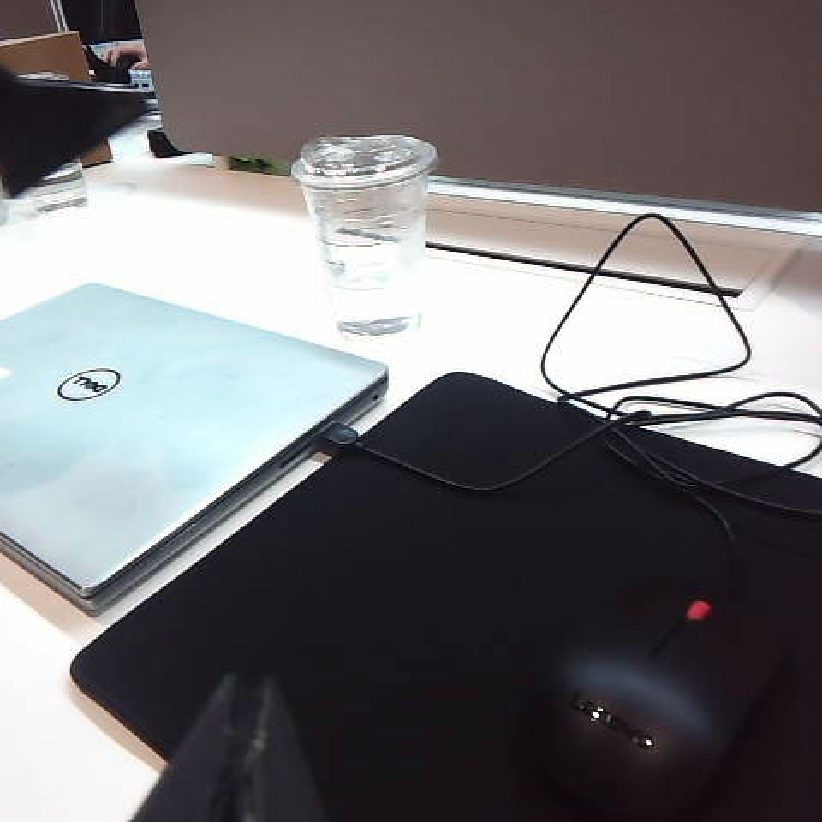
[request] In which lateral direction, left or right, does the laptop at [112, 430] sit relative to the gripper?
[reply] left
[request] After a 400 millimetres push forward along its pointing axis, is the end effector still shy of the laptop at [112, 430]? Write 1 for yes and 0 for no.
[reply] 0
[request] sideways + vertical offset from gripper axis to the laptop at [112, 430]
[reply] 118 millimetres left, then 160 millimetres down
